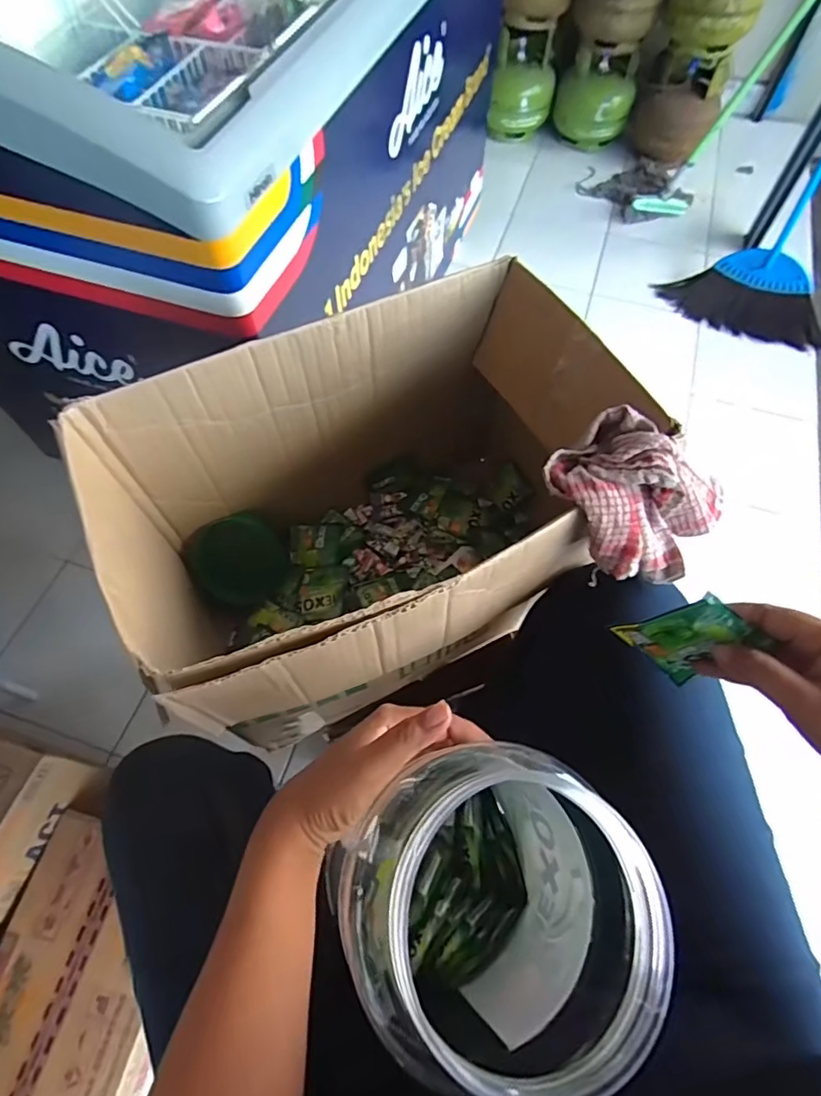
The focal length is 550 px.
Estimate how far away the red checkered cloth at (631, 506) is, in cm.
45.1
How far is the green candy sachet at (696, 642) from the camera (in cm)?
36.5
